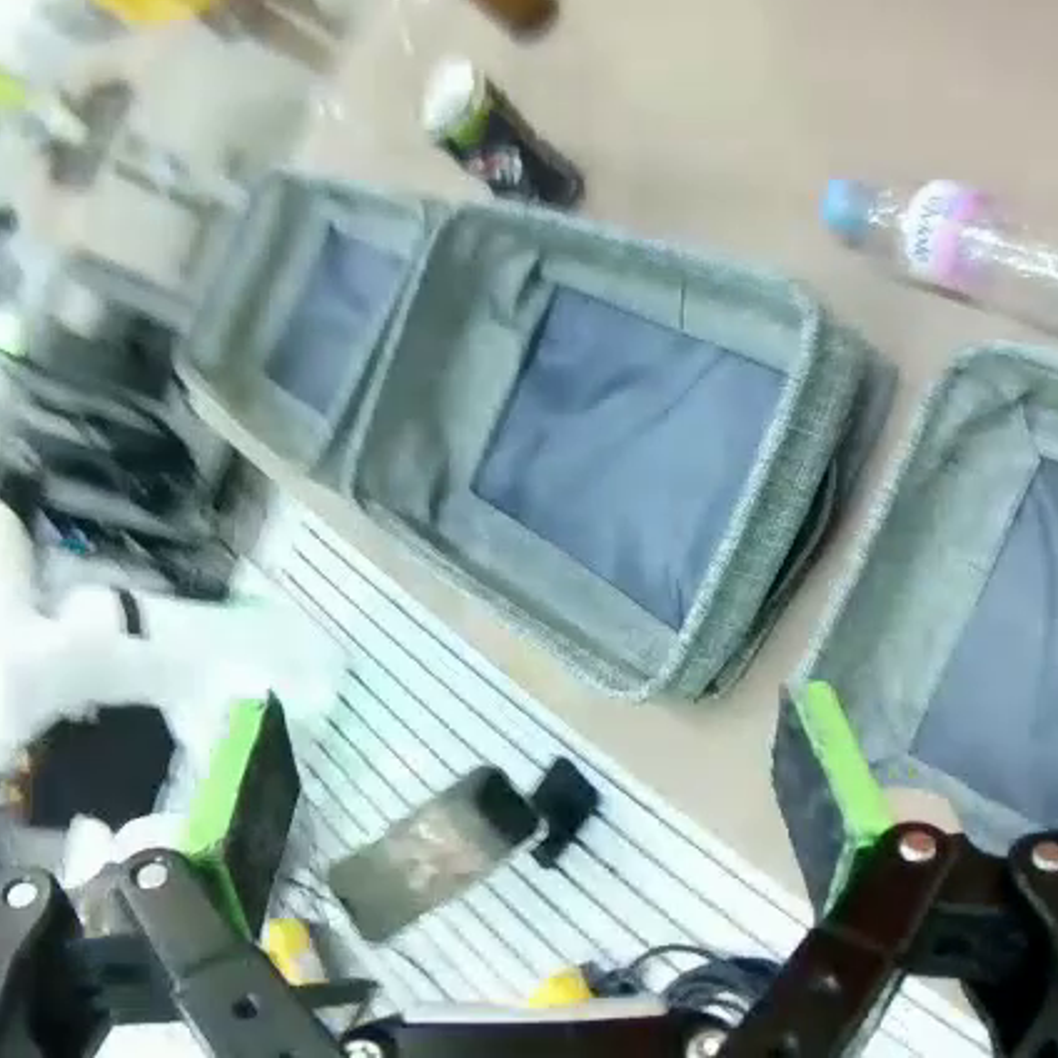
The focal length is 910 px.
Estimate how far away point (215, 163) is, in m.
2.058
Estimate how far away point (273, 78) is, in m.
2.161
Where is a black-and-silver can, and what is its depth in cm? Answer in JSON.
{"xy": [467, 111], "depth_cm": 55.8}
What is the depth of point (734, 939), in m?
0.576
